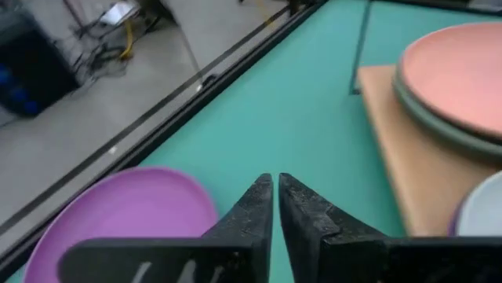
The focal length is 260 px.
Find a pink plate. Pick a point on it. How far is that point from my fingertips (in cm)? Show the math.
Where the fingertips would meet: at (276, 188), depth ≈ 11.0 cm
Pink plate: at (149, 203), depth ≈ 29.7 cm
Ahead = object depth − fingertip depth = 29.7 − 11.0 = 18.7 cm
Right of the fingertips ≈ -13.2 cm
Down from the fingertips ≈ 5.0 cm
Total distance = √(ahead² + right² + down²) = √(18.7² + (-13.2)² + 5.0²) = 23.4 cm
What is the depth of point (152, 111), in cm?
174.8
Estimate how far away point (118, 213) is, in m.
0.290
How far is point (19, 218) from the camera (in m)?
1.309
